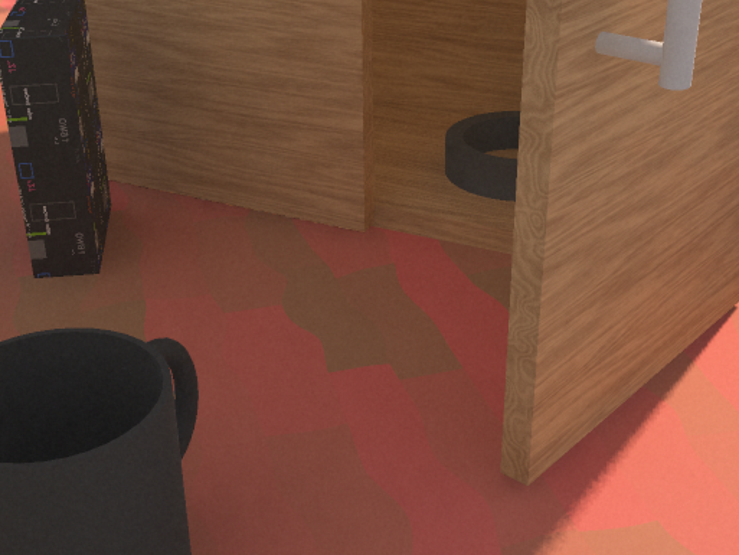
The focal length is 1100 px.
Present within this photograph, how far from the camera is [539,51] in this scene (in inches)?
15.40

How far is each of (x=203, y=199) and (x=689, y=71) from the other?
0.418 meters

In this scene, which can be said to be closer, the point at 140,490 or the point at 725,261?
the point at 140,490

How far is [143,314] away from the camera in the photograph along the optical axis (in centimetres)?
61.2

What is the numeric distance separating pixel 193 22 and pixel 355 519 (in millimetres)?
354

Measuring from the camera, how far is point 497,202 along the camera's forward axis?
0.700 m

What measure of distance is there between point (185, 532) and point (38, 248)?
0.931 feet

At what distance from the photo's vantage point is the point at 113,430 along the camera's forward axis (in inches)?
17.29

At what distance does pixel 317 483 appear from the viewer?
484 millimetres

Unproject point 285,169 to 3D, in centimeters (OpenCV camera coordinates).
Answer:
(-5.3, -6.9, 69.9)

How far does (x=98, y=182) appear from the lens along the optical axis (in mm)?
678

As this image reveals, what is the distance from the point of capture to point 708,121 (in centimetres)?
50.5

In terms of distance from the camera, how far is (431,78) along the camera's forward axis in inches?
32.63

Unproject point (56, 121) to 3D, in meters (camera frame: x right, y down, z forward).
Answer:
(-0.174, -0.087, 0.605)

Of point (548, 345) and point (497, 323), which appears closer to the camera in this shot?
point (548, 345)

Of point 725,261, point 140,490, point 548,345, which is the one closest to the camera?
point 140,490

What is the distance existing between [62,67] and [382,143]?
0.873 feet
